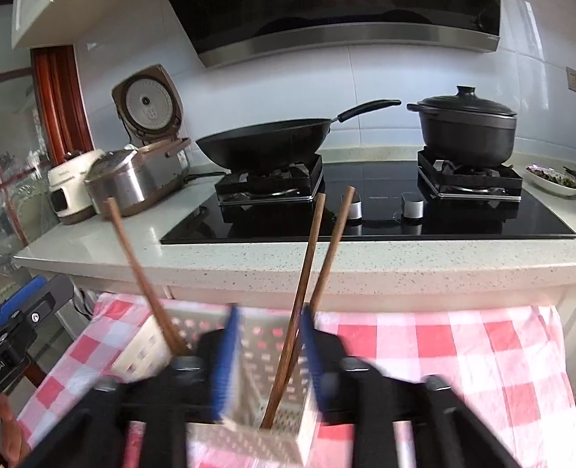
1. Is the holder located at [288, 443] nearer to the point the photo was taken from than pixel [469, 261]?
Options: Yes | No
Yes
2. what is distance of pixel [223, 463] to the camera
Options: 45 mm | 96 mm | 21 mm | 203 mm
203 mm
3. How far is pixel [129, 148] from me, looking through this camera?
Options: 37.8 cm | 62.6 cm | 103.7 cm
62.6 cm
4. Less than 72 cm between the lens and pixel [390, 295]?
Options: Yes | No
Yes
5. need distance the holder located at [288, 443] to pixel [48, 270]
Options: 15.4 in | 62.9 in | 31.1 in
31.1 in
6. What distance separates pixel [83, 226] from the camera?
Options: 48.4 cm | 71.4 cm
71.4 cm
